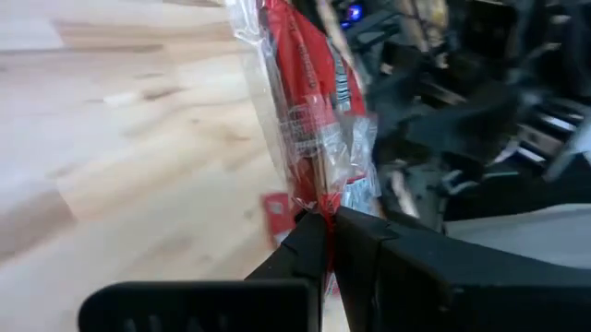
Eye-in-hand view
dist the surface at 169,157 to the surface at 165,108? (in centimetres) 6.2 centimetres.
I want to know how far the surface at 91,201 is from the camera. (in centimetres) 25.6 centimetres.
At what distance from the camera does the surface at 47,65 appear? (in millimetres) 259 millimetres.
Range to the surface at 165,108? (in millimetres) 344 millimetres.
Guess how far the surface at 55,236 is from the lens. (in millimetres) 229 millimetres.
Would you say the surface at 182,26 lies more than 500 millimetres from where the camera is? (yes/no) No.
